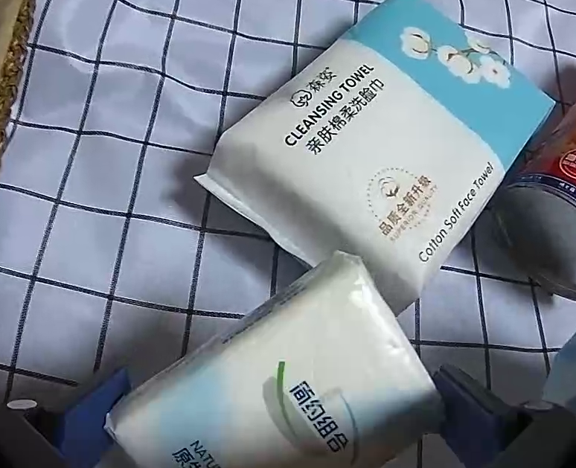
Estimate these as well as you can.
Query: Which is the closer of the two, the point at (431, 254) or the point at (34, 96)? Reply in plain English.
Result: Between the point at (431, 254) and the point at (34, 96), the lens is nearest to the point at (431, 254).
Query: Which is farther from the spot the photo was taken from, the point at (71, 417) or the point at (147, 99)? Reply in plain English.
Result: From the camera's viewpoint, the farther of the point at (71, 417) and the point at (147, 99) is the point at (147, 99).
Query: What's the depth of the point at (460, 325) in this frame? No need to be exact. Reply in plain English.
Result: The z-distance from the camera to the point at (460, 325) is 0.25 metres.
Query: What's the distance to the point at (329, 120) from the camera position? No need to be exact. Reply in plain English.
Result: The point at (329, 120) is at a depth of 0.22 metres.
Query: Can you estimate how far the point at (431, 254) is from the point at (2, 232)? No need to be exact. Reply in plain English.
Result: Between the point at (2, 232) and the point at (431, 254), the distance is 0.18 metres.
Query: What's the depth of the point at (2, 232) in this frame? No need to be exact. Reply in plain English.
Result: The range from the camera to the point at (2, 232) is 0.23 metres.
